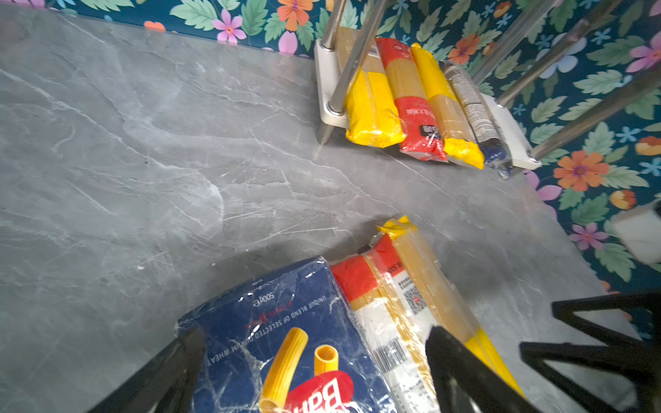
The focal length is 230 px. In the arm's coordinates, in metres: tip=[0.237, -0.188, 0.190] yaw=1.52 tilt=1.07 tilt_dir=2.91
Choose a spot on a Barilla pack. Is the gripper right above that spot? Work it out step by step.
Barilla pack: pixel (287, 359)
Spot straight below the gripper: (274, 352)
Error right in the picture ≈ 0.011 m
Error up in the picture ≈ -0.003 m
Picture right, in the arm's axes = (cos(yaw), sin(yaw)) = (cos(1.52), sin(1.52)) = (0.051, 0.999)
Picture up, in the arm's axes = (-sin(yaw), cos(yaw)) = (-0.999, 0.051)
Move = error right × picture right + error up × picture up = 0.011 × (0.051, 0.999) + (-0.003) × (-0.999, 0.051) = (0.004, 0.011) m
New position = tip + move = (0.237, -0.188) + (0.004, 0.011) = (0.241, -0.177) m
Distance to move = √(0.004² + 0.011²) = 0.012 m
Lined up (within 0.02 m)? 0.012 < 0.02, so yes
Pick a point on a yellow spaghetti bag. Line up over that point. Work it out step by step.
Yellow spaghetti bag: pixel (462, 149)
Spot straight below the gripper: (274, 352)
Error right in the picture ≈ 0.266 m
Error up in the picture ≈ 0.264 m
Picture right, in the arm's axes = (cos(yaw), sin(yaw)) = (cos(1.52), sin(1.52)) = (0.051, 0.999)
Picture up, in the arm's axes = (-sin(yaw), cos(yaw)) = (-0.999, 0.051)
Move = error right × picture right + error up × picture up = 0.266 × (0.051, 0.999) + 0.264 × (-0.999, 0.051) = (-0.250, 0.279) m
New position = tip + move = (0.237, -0.188) + (-0.250, 0.279) = (-0.013, 0.091) m
Distance to move = √((-0.250)² + 0.279²) = 0.375 m
Lined up before the move (within 0.02 m)? 0.375 ≥ 0.02, so no
